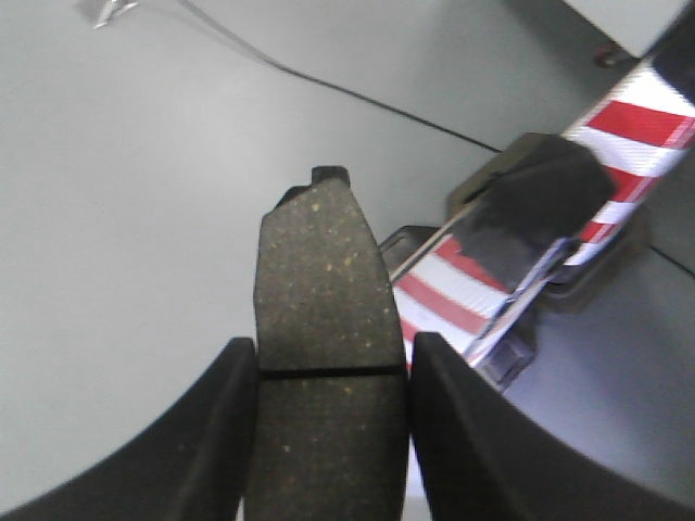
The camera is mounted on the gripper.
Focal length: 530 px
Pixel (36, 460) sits 1054 mm from the camera.
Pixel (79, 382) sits 1102 mm from the camera.
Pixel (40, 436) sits 1073 mm from the camera.
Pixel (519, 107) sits 1281 mm from the camera.
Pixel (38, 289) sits 1183 mm from the camera.
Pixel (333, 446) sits 112 mm from the camera.
